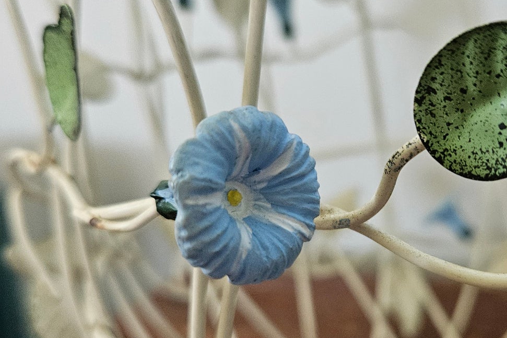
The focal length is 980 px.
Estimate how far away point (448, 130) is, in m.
0.170
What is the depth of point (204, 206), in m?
0.165
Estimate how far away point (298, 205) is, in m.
0.177
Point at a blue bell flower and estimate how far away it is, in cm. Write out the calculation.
Pixel: (243, 196)
Edges: (240, 284), (245, 107)
Span in the image = sqrt((245 - 240)^2 + (284 - 107)^2) = 177 px
True span: about 3.1 cm
Depth = focal length * true span / span in the image = 980 * 3.1 / 177 = 17.2 cm
